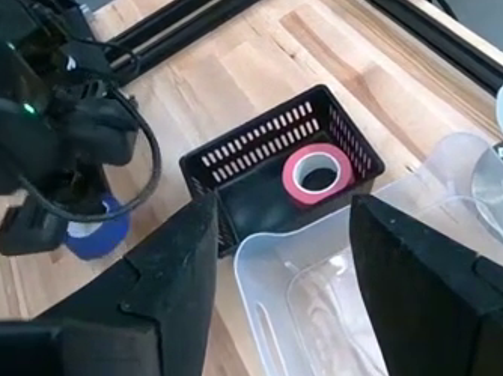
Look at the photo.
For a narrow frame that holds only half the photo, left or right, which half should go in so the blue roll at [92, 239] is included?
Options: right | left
left
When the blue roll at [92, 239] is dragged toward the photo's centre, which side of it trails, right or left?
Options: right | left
left
